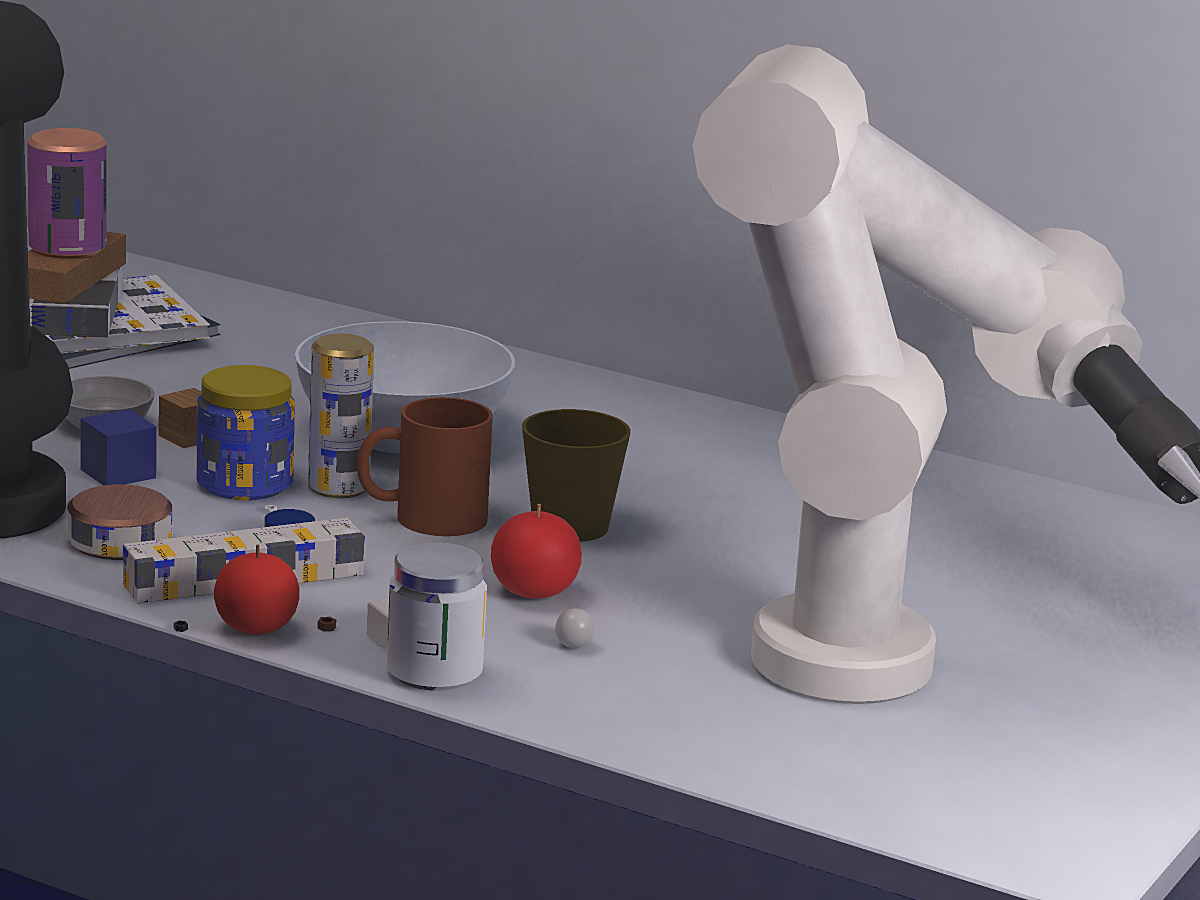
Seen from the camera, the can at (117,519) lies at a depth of 2.5m.
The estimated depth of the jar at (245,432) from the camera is 2.6m.
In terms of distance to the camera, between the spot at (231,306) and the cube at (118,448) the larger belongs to the spot at (231,306).
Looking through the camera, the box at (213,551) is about 2.5m away.
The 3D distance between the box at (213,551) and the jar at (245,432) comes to 0.2m.
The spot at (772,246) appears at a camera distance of 2.3m.
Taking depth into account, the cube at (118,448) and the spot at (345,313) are 0.5m apart.
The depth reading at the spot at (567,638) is 2.4m.
